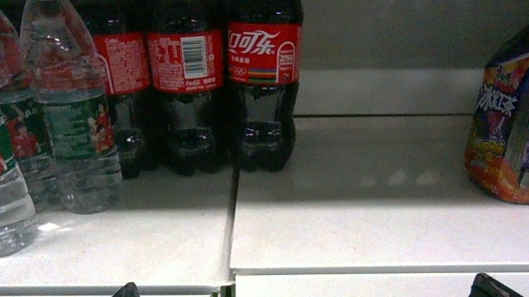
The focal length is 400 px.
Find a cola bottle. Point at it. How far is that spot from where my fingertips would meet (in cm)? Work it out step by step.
Where the fingertips would meet: pixel (300, 290), depth: about 10.1 cm
Cola bottle: pixel (267, 14), depth: about 39.4 cm
Ahead = object depth - fingertip depth = 39.4 - 10.1 = 29.3 cm
Right of the fingertips: about -0.7 cm
Down from the fingertips: about -20.9 cm
Straight-line distance = sqrt(ahead^2 + right^2 + down^2) = sqrt(29.3^2 + (-0.7)^2 + (-20.9)^2) = 36.0 cm
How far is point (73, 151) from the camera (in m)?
0.369
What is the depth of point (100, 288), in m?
0.318
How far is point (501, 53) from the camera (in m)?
0.382
